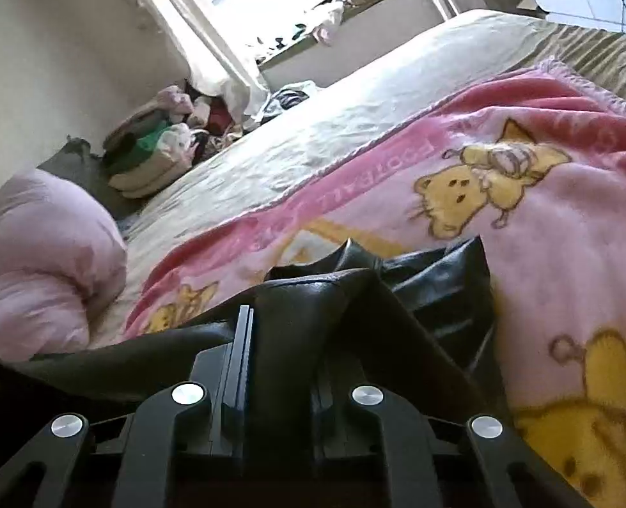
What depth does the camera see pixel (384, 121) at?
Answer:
2.9 feet
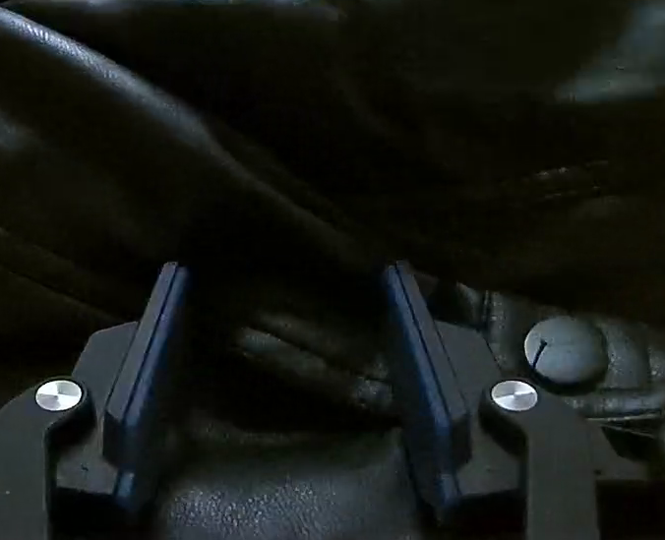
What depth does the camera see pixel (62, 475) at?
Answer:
0.2 feet
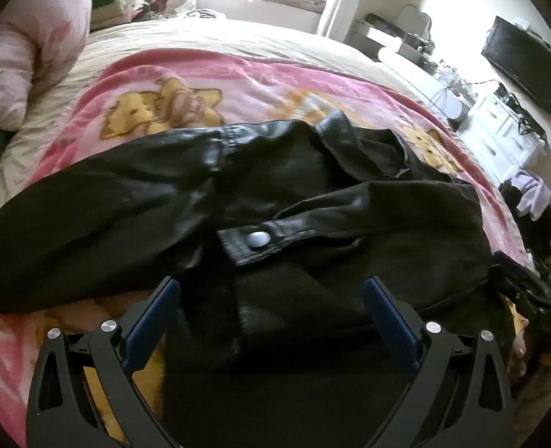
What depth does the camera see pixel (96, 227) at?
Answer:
0.5 feet
